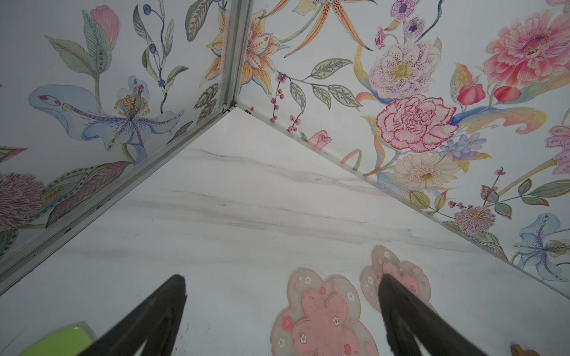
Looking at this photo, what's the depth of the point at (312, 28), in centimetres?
The depth is 42.0 cm.
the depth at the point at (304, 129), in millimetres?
557 mm.
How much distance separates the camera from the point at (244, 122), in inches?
19.8 in from the camera.
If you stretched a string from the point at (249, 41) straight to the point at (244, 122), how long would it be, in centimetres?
It comes to 17.7 cm.
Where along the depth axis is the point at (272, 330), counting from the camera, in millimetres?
It's about 258 mm away.
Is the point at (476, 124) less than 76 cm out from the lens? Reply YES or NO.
YES
